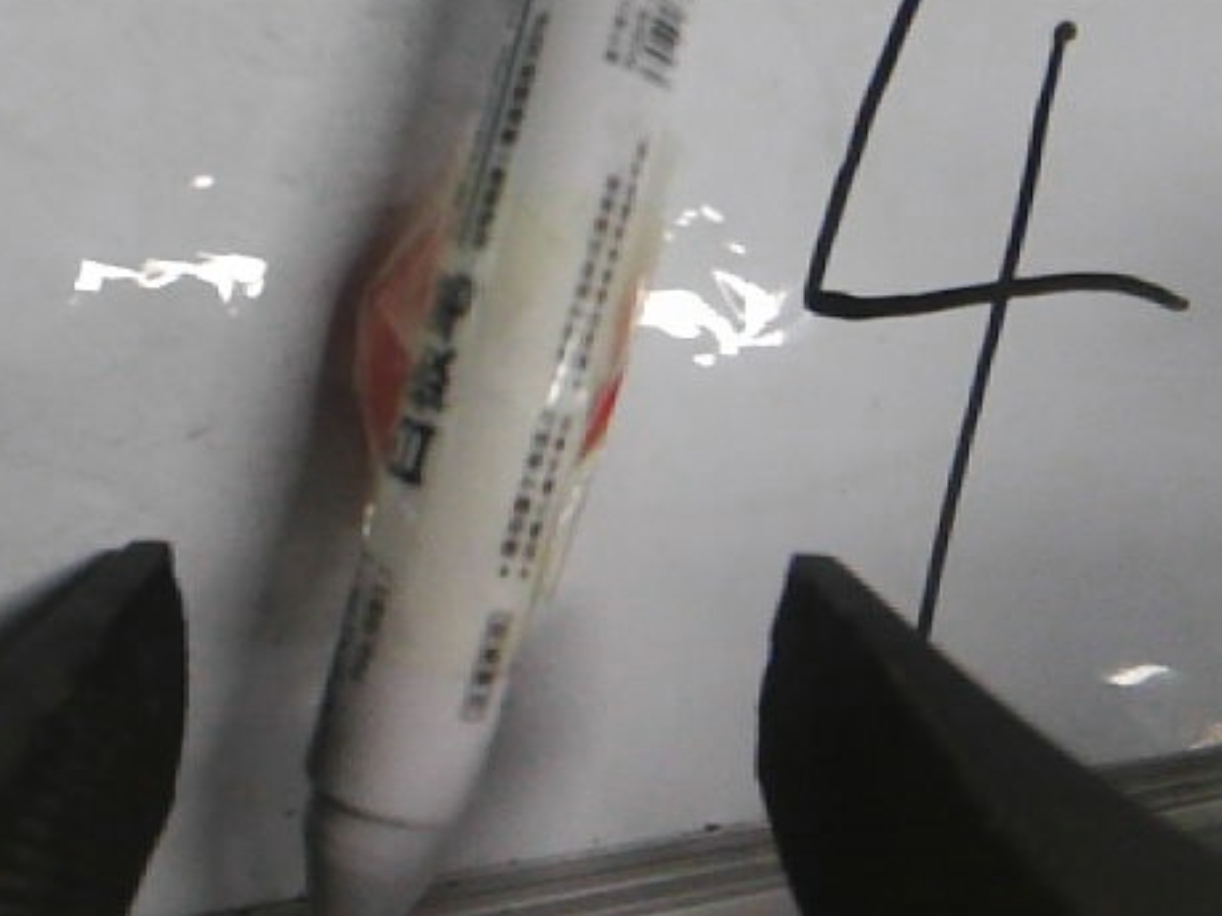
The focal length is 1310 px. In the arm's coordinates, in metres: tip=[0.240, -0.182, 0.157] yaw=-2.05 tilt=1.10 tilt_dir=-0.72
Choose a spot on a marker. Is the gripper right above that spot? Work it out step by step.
Marker: pixel (512, 294)
Going straight down, the gripper lands at: (475, 642)
Error right in the picture ≈ -0.007 m, after correcting for the viewing angle (in raw pixels, the point is right of the landing spot)
Error up in the picture ≈ 0.022 m
Picture right, in the arm's axes = (cos(yaw), sin(yaw)) = (cos(-2.05), sin(-2.05)) = (-0.461, -0.887)
Picture up, in the arm's axes = (-sin(yaw), cos(yaw)) = (0.887, -0.461)
Move = error right × picture right + error up × picture up = -0.007 × (-0.461, -0.887) + 0.022 × (0.887, -0.461) = (0.023, -0.004) m
Target = tip + move = (0.240, -0.182) + (0.023, -0.004) = (0.263, -0.186) m
Distance to move = √(0.023² + (-0.004)²) = 0.023 m
Lined up (within 0.02 m)? 0.023 ≥ 0.02, so no
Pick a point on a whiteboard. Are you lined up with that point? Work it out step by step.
Whiteboard: pixel (67, 14)
Going straight down, the gripper lands at: (475, 642)
Error right in the picture ≈ -0.048 m
Error up in the picture ≈ 0.041 m
Picture right, in the arm's axes = (cos(yaw), sin(yaw)) = (cos(-2.05), sin(-2.05)) = (-0.461, -0.887)
Picture up, in the arm's axes = (-sin(yaw), cos(yaw)) = (0.887, -0.461)
Move = error right × picture right + error up × picture up = -0.048 × (-0.461, -0.887) + 0.041 × (0.887, -0.461) = (0.058, 0.024) m
Target = tip + move = (0.240, -0.182) + (0.058, 0.024) = (0.298, -0.158) m
Distance to move = √(0.058² + 0.024²) = 0.063 m
Lined up (within 0.02 m)? 0.063 ≥ 0.02, so no
